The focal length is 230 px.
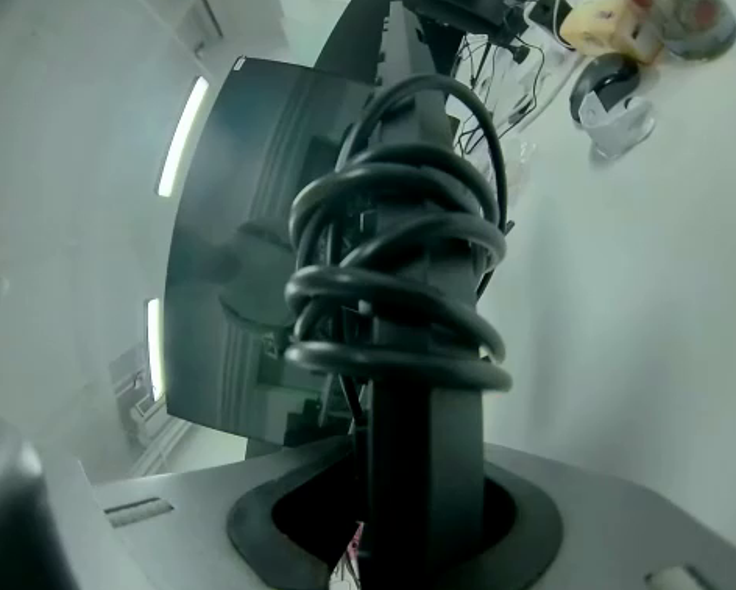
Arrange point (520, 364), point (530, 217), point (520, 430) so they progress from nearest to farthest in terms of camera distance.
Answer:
point (520, 430) → point (520, 364) → point (530, 217)

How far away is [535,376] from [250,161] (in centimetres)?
42.5

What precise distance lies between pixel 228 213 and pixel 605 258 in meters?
0.43

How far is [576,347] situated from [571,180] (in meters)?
0.17

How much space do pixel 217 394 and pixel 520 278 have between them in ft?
1.55

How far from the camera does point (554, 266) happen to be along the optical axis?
0.18 m

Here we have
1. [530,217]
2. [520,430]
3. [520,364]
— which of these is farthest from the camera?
[530,217]

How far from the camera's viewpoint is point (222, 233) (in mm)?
306

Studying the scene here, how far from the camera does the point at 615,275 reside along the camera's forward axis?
12.2 centimetres

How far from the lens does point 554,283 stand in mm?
180

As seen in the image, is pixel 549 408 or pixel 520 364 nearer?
pixel 549 408

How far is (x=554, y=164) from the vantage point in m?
0.21

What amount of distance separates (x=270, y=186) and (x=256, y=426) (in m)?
0.39

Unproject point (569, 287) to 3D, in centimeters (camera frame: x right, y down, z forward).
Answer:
(17.5, -0.9, 16.2)

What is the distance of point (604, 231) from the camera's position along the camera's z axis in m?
0.14

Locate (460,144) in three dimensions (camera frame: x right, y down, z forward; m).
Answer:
(0.210, -0.362, 0.484)

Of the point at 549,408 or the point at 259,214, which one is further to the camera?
the point at 259,214

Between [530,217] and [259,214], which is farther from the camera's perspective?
[259,214]

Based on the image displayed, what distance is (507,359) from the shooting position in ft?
0.69

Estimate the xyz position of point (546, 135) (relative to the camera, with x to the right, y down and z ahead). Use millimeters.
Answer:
(222, -214, 224)

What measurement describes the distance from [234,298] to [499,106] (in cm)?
57.9

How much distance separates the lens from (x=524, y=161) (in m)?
0.26

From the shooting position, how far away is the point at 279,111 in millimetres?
285
